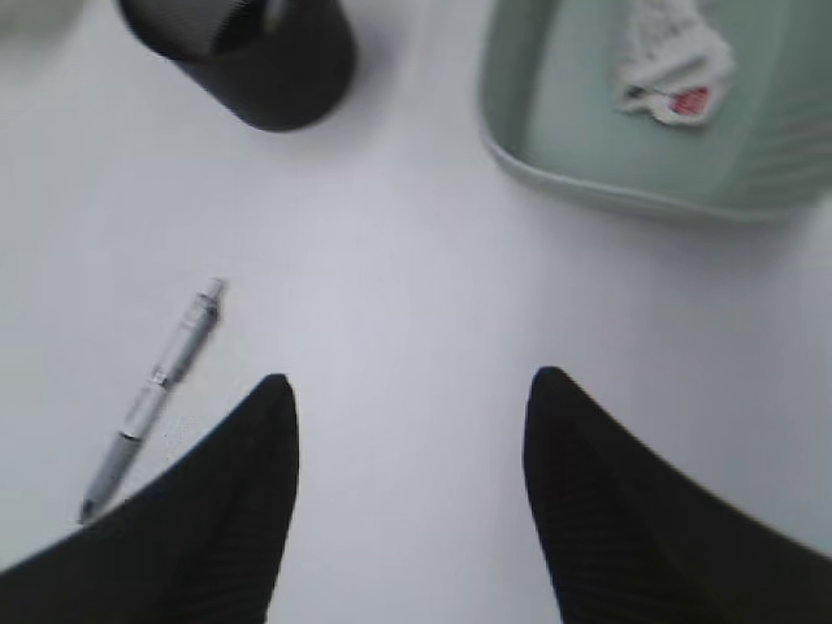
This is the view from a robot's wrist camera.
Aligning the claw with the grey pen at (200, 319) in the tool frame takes 4 inches to the left and 3 inches down.
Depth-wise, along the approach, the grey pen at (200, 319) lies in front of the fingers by 8 inches.
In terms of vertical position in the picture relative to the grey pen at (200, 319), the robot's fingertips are further down.
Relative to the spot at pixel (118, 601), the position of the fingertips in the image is higher.
